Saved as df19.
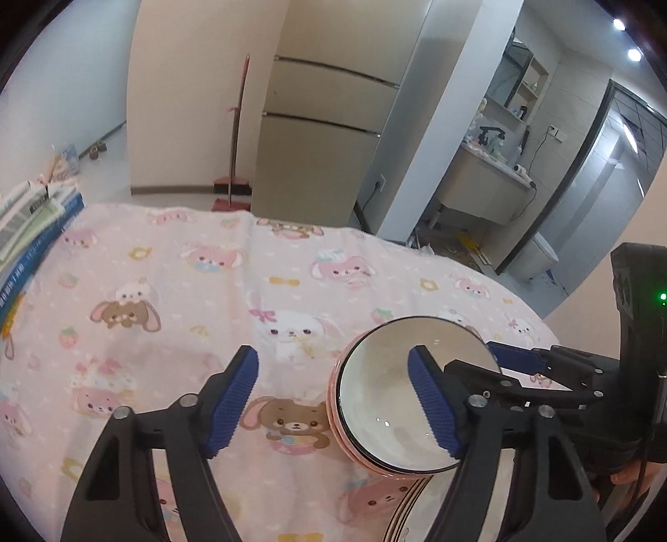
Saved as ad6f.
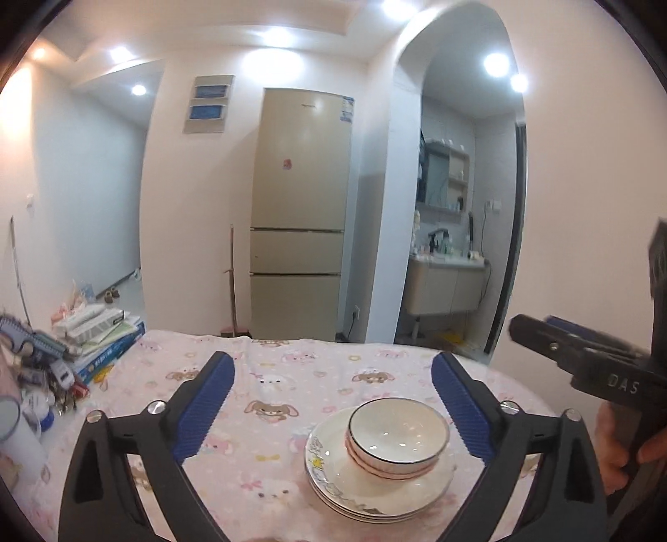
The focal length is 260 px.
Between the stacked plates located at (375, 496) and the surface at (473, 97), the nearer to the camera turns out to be the stacked plates located at (375, 496).
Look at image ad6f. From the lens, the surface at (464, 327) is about 233.7 centimeters away.
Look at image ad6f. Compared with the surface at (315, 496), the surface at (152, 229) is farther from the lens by 127.9 centimeters.
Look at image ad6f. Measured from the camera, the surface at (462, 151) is 198.2 centimeters away.
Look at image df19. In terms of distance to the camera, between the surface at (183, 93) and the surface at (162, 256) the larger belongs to the surface at (183, 93).
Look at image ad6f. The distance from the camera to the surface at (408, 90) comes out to 132.0 centimeters.
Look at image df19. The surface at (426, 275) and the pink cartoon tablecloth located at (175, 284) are 34.1 centimeters apart.
